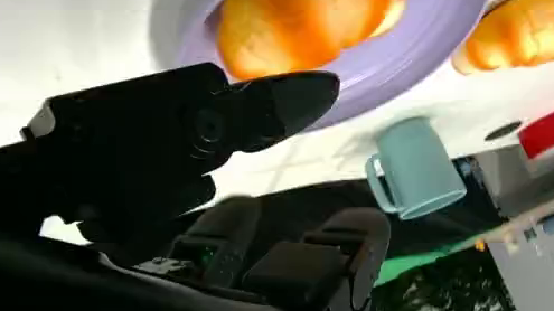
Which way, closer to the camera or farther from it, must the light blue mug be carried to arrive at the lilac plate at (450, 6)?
Closer.
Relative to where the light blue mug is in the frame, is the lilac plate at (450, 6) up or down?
Up.
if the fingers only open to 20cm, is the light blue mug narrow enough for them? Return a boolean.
True
